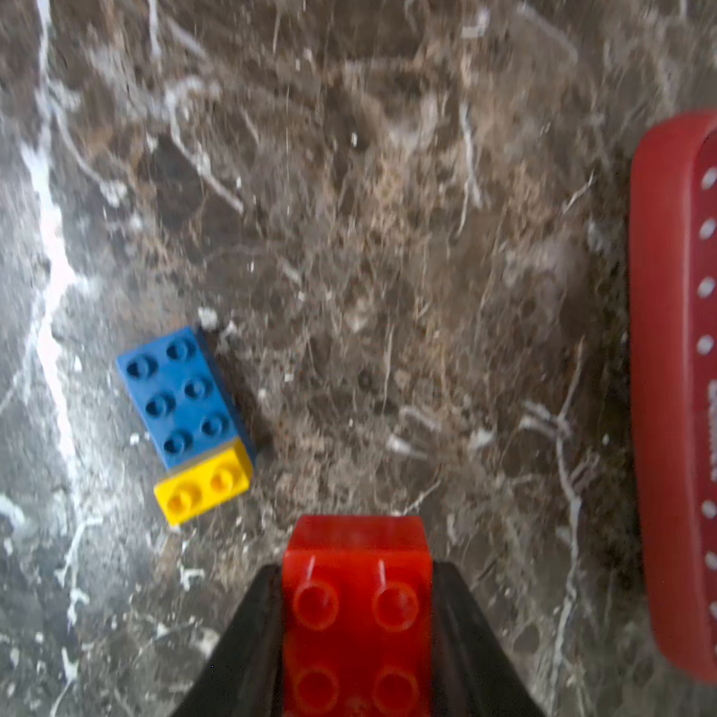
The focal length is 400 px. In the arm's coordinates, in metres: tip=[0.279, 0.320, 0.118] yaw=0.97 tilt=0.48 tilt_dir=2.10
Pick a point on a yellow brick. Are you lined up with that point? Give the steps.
Yellow brick: pixel (218, 476)
Spot straight below the gripper: (360, 585)
Error right in the picture ~ -0.041 m
Error up in the picture ~ 0.006 m
Picture right, in the arm's axes = (cos(yaw), sin(yaw)) = (cos(0.97), sin(0.97)) = (0.565, 0.825)
Picture up, in the arm's axes = (-sin(yaw), cos(yaw)) = (-0.825, 0.565)
Move = error right * picture right + error up * picture up = -0.041 * (0.565, 0.825) + 0.006 * (-0.825, 0.565) = (-0.028, -0.030) m
Target = tip + move = (0.279, 0.320) + (-0.028, -0.030) = (0.251, 0.290) m
Length of the move = sqrt((-0.028)**2 + (-0.030)**2) = 0.041 m
Lined up (within 0.02 m)? 0.041 >= 0.02, so no
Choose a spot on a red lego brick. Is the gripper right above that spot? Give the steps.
Red lego brick: pixel (357, 561)
Spot straight below the gripper: (360, 585)
Error right in the picture ~ -0.003 m
Error up in the picture ~ 0.011 m
Picture right, in the arm's axes = (cos(yaw), sin(yaw)) = (cos(0.97), sin(0.97)) = (0.565, 0.825)
Picture up, in the arm's axes = (-sin(yaw), cos(yaw)) = (-0.825, 0.565)
Move = error right * picture right + error up * picture up = -0.003 * (0.565, 0.825) + 0.011 * (-0.825, 0.565) = (-0.011, 0.004) m
Target = tip + move = (0.279, 0.320) + (-0.011, 0.004) = (0.268, 0.324) m
Length of the move = sqrt((-0.011)**2 + 0.004**2) = 0.012 m
Lined up (within 0.02 m)? 0.012 < 0.02, so yes
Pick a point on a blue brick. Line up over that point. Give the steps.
Blue brick: pixel (170, 374)
Spot straight below the gripper: (360, 585)
Error right in the picture ~ -0.062 m
Error up in the picture ~ 0.040 m
Picture right, in the arm's axes = (cos(yaw), sin(yaw)) = (cos(0.97), sin(0.97)) = (0.565, 0.825)
Picture up, in the arm's axes = (-sin(yaw), cos(yaw)) = (-0.825, 0.565)
Move = error right * picture right + error up * picture up = -0.062 * (0.565, 0.825) + 0.040 * (-0.825, 0.565) = (-0.068, -0.029) m
Target = tip + move = (0.279, 0.320) + (-0.068, -0.029) = (0.211, 0.291) m
Length of the move = sqrt((-0.068)**2 + (-0.029)**2) = 0.074 m
Lined up before the move (within 0.02 m)? 0.074 >= 0.02, so no
